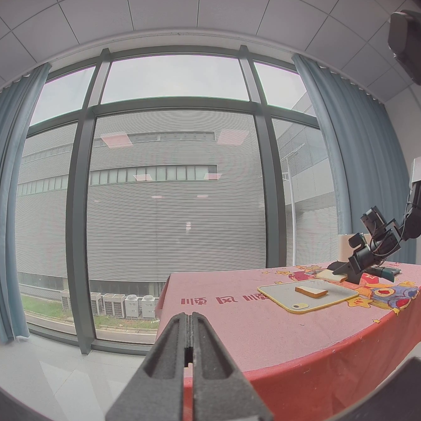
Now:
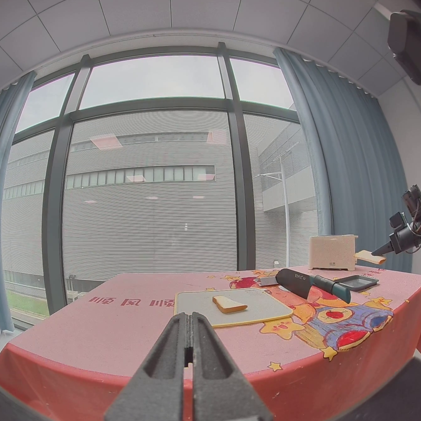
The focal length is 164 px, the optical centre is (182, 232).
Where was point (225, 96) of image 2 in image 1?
[250, 98]
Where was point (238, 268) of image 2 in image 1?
[268, 265]
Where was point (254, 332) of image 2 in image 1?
[345, 306]
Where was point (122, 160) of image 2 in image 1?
[152, 157]
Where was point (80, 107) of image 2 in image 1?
[102, 101]
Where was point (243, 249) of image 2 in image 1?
[273, 246]
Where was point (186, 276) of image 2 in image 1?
[243, 273]
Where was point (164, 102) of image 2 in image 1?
[194, 100]
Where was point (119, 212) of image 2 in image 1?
[150, 210]
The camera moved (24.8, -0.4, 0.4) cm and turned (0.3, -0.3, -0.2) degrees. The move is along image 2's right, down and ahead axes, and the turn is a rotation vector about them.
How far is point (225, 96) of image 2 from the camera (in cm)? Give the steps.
Match in image 1: (250, 98)
Lens distortion: too large to triangulate
Depth ≈ 117.0 cm
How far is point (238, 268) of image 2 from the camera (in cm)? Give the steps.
Match in image 1: (268, 265)
Lens distortion: too large to triangulate
Depth ≈ 114.1 cm
